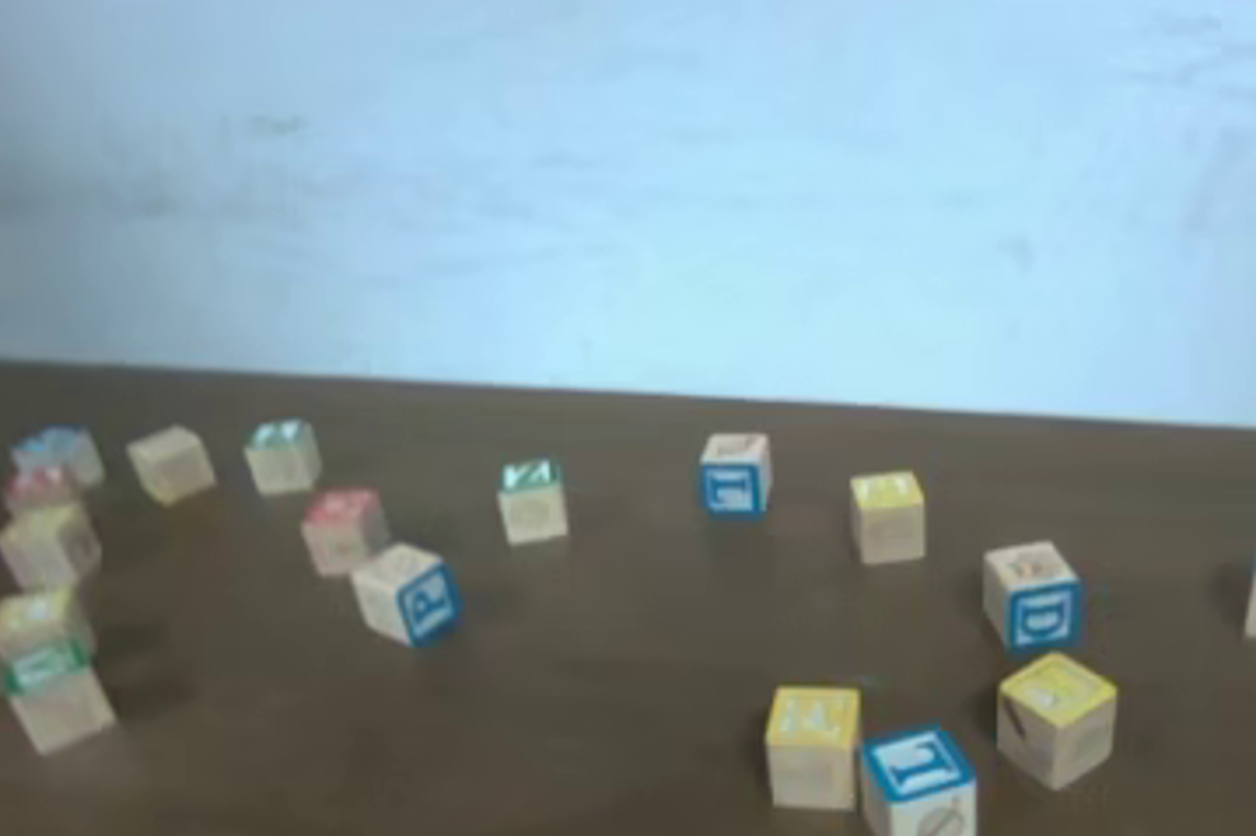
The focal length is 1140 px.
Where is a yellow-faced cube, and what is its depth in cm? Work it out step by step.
Position in the image: (816, 711)
Edge pixels: (809, 805), (815, 689)
Span in pixels = √((815 - 809)² + (805 - 689)²) = 116 px
True span ≈ 4.0 cm
Distance from the camera = focal length × true span / span in pixels = 1140 × 4.0 / 116 = 39.3 cm
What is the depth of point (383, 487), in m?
0.64
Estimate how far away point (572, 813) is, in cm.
41.3
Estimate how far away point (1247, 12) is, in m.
0.52
